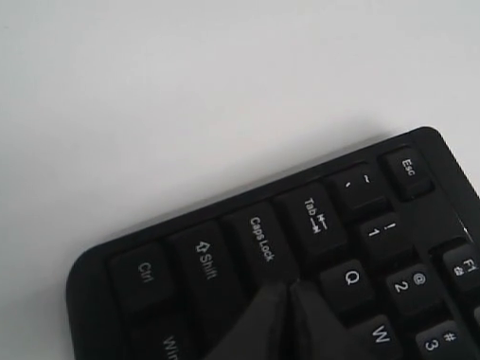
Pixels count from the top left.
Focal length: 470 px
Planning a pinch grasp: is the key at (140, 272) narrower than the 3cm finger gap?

Yes

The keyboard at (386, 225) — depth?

15.5cm

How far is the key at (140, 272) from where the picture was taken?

14.7cm

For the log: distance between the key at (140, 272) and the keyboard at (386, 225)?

8.1cm

